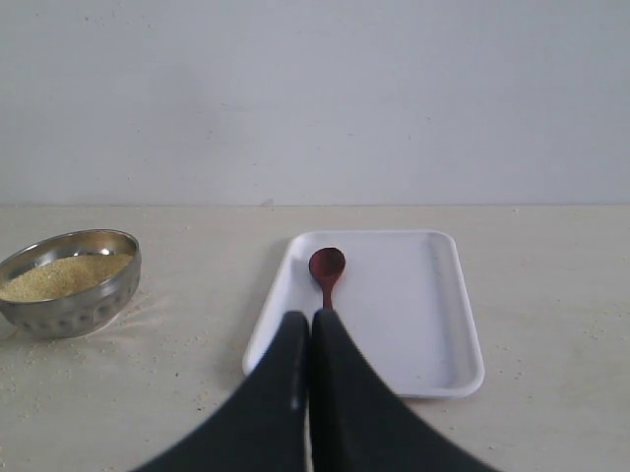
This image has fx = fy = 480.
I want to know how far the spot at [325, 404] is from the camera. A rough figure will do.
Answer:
About 82 millimetres
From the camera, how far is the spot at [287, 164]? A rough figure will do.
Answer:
About 688 millimetres
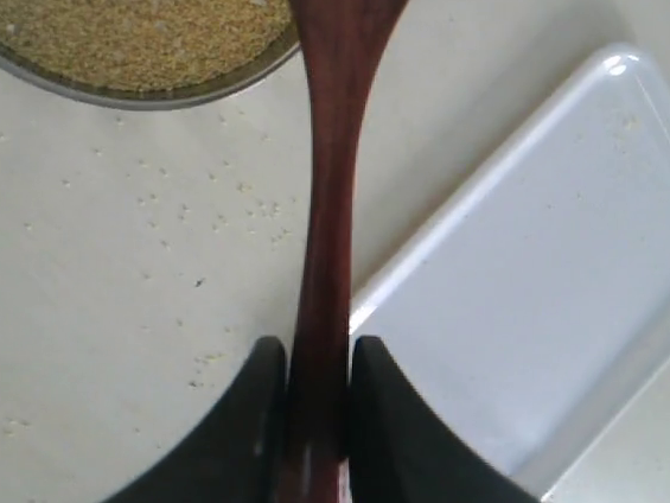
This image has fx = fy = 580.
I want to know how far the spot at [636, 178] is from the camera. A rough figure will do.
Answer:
About 335 millimetres
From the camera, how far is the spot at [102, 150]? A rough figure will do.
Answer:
About 229 millimetres
